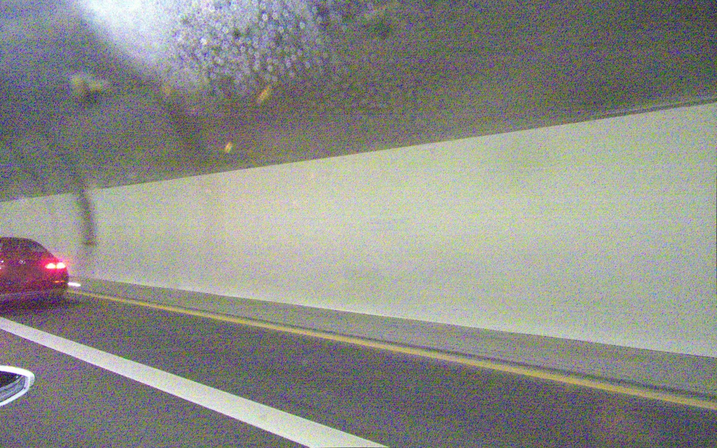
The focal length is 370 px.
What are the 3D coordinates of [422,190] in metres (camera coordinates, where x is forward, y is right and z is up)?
(6.57, 1.13, 0.70)

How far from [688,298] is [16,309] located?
451 inches

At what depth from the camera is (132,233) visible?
11.9m

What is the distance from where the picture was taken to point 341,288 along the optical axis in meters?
7.36

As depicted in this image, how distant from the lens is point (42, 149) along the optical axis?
13146 mm

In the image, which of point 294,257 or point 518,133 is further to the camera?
point 294,257

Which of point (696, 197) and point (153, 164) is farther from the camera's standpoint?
point (153, 164)

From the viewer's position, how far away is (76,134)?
1157 centimetres

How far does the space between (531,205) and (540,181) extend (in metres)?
0.37

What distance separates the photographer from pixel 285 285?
813 centimetres

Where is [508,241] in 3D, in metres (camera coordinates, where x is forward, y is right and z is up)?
(5.85, 2.38, -0.16)

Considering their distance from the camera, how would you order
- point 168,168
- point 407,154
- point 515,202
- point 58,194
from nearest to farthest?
point 515,202, point 407,154, point 168,168, point 58,194

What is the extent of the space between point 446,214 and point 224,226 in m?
5.88

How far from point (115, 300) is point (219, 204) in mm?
3123

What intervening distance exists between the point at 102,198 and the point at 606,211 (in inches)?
570

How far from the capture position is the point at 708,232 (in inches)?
182

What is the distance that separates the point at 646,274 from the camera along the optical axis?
193 inches

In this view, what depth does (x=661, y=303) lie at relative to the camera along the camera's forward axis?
4759 mm

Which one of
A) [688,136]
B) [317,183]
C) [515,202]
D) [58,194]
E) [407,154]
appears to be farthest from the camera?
[58,194]

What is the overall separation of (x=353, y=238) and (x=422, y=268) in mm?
1590

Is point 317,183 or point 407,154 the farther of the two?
point 317,183

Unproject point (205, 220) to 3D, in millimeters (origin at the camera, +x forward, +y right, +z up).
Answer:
(9885, -4134, 265)

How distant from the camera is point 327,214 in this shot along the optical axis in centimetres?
770
